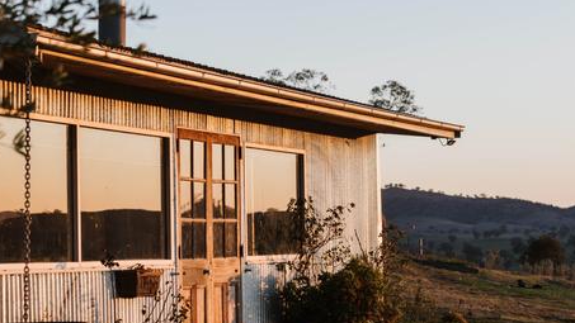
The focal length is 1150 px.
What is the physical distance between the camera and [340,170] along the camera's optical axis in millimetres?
13959

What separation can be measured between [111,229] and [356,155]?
5.05 m

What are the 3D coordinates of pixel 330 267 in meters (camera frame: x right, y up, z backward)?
(0.51, -1.26, -13.64)

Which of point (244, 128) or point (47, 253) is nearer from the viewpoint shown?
point (47, 253)

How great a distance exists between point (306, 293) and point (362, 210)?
212 cm

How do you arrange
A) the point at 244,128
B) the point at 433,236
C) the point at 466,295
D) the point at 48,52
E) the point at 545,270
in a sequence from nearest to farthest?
the point at 48,52 < the point at 244,128 < the point at 466,295 < the point at 545,270 < the point at 433,236

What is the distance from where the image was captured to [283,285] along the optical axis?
12.8m

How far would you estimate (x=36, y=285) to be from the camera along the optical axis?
8.89m

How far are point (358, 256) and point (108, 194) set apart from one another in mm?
4830

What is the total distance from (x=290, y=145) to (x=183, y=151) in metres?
2.17

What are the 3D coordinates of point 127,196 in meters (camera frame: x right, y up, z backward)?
(-1.42, -0.32, -10.21)

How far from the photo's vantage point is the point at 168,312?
10536 mm

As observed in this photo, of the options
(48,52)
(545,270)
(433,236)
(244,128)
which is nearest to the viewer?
(48,52)

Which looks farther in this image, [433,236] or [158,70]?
[433,236]

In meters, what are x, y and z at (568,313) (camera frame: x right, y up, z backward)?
(5.21, -2.83, -21.65)

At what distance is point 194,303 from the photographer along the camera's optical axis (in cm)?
1108

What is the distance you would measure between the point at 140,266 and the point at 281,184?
303 cm

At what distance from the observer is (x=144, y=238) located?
10.4 m

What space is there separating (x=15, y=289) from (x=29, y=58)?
197 centimetres

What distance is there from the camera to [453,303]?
21582 mm

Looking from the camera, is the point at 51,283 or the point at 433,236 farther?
the point at 433,236

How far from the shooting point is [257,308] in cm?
1221

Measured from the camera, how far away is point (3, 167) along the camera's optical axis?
8.70 metres
